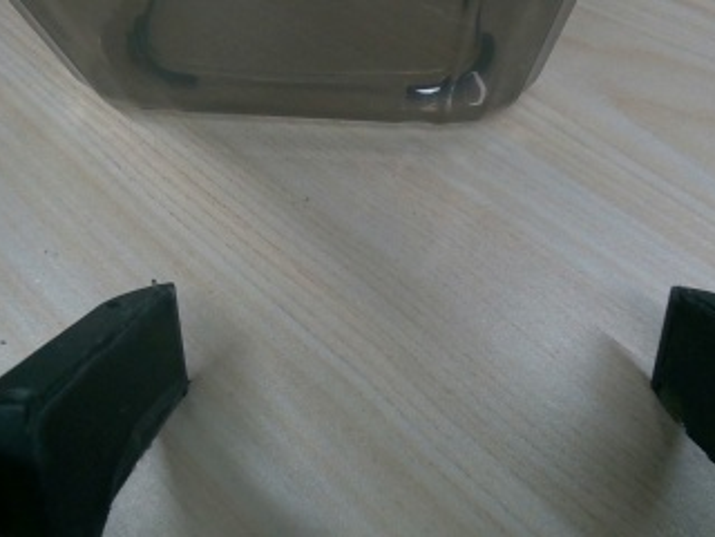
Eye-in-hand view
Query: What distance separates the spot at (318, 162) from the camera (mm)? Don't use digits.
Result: one hundred twenty-four millimetres
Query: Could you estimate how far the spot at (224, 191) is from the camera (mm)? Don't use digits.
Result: one hundred twenty-one millimetres
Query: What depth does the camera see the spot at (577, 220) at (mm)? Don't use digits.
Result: one hundred thirteen millimetres
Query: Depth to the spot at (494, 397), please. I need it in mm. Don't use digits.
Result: ninety-six millimetres
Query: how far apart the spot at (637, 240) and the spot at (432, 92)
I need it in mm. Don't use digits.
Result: sixty-four millimetres
